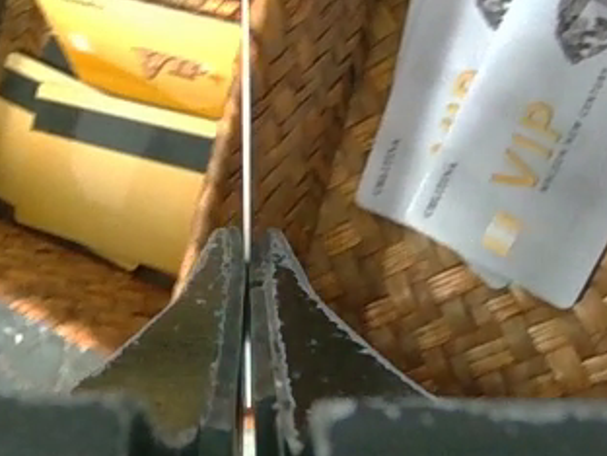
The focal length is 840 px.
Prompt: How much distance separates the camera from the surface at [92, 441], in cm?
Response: 3.4 centimeters

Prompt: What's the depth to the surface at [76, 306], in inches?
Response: 9.4 inches

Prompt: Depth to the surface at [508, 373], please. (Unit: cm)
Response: 25.1 centimeters

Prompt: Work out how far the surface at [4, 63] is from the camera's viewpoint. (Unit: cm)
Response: 31.9 centimeters

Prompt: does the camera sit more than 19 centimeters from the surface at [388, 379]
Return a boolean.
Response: false

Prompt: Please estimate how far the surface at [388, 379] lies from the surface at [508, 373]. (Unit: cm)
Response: 17.5 centimeters

